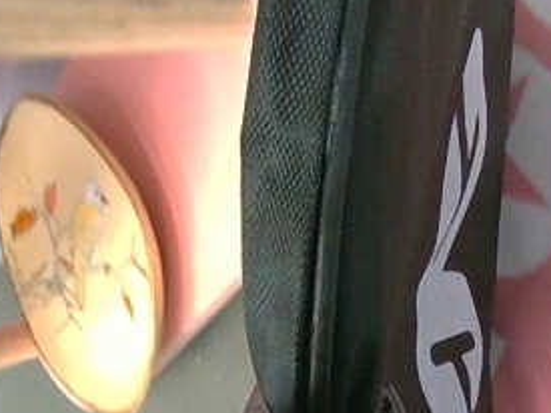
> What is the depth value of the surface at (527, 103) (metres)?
Approx. 0.280 metres.
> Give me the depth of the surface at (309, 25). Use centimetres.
Approx. 9.6 centimetres.
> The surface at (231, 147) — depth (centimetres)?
Approx. 39.2 centimetres.
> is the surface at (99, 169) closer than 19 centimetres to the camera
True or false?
False.
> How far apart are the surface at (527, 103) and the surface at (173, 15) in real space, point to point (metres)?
Approx. 0.146 metres.
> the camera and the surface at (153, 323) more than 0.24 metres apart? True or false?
True.
